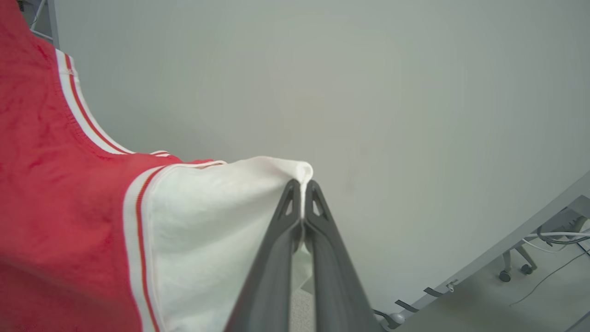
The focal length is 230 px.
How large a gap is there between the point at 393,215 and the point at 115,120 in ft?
2.491

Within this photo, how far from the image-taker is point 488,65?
1.123 ft

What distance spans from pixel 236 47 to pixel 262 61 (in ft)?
0.191

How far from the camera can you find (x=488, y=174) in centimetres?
40.6

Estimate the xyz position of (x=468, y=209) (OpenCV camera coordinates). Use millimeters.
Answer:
(348, 88, 443)

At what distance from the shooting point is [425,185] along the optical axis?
1.467 feet

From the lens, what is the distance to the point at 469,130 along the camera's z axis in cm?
38.6

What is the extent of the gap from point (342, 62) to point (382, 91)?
0.087 meters

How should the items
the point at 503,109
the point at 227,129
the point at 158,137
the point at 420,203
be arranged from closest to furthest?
1. the point at 503,109
2. the point at 420,203
3. the point at 227,129
4. the point at 158,137

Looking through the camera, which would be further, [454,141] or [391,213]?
[391,213]

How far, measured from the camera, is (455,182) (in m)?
0.428

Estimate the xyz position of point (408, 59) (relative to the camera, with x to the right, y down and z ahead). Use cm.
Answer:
(18.8, -17.5, 36.7)

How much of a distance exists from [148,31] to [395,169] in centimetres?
59.7

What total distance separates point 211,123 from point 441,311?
135.2 cm

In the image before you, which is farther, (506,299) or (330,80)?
(506,299)

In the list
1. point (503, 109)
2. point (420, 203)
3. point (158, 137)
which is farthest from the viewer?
point (158, 137)

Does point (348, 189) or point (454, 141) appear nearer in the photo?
point (454, 141)

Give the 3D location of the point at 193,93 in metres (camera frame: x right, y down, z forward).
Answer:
(-0.226, -0.161, 0.507)

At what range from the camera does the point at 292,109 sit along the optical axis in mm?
456

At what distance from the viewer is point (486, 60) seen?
341 mm

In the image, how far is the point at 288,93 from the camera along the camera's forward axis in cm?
44.3

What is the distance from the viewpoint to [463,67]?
35.2 cm

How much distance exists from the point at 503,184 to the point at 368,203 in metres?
0.247
